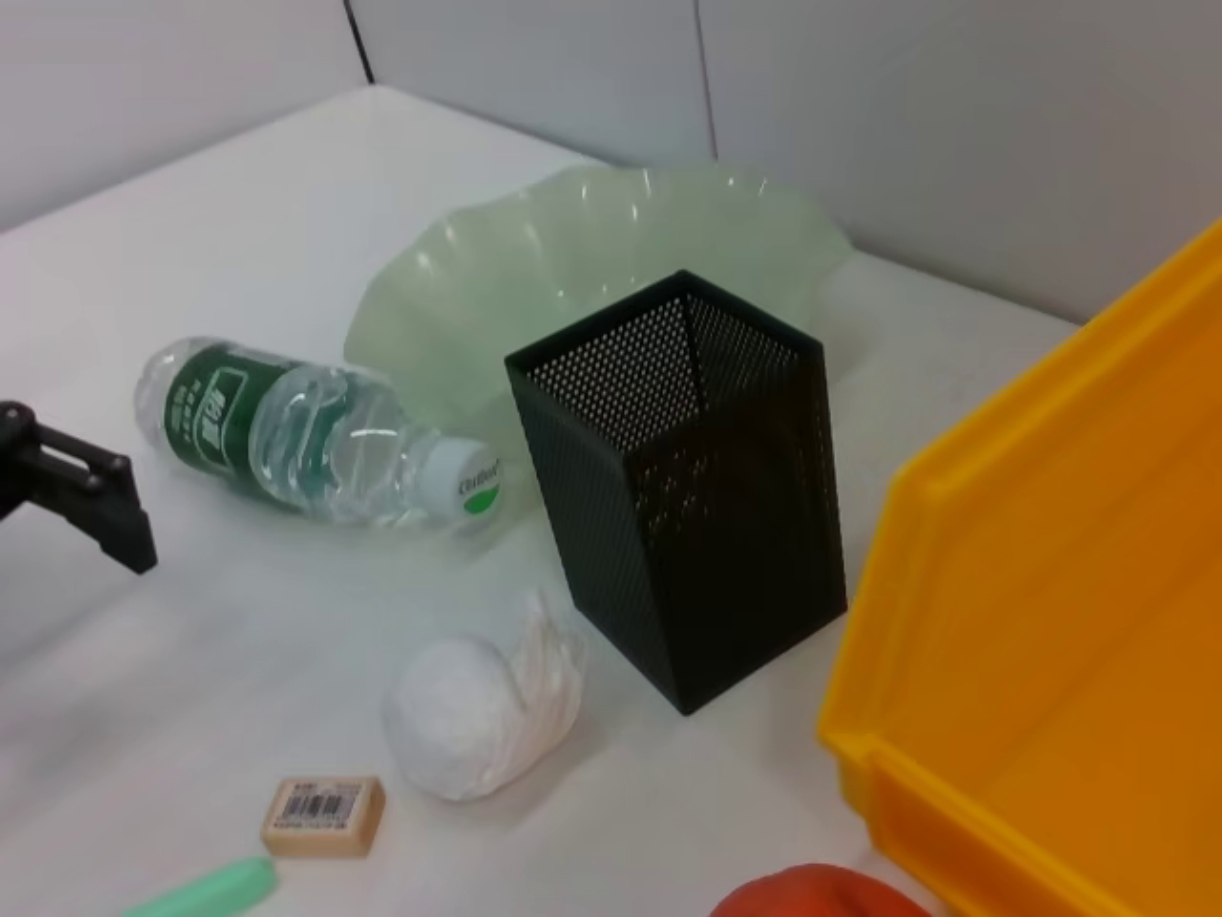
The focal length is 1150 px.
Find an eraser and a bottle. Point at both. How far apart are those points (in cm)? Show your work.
Eraser: pixel (319, 816), depth: about 35.5 cm
Bottle: pixel (316, 438), depth: about 45.6 cm
Offset in the image plane: about 12.1 cm
Depth offset = 45.6 - 35.5 = 10.1 cm
Distance = sqrt(offset in the image plane^2 + depth offset^2) = sqrt(12.1^2 + 10.1^2) = 15.8 cm
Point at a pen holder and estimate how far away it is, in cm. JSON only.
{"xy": [659, 453], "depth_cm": 31.5}
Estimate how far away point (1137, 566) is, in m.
0.35
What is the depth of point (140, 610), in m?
0.47
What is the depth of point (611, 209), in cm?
58.2
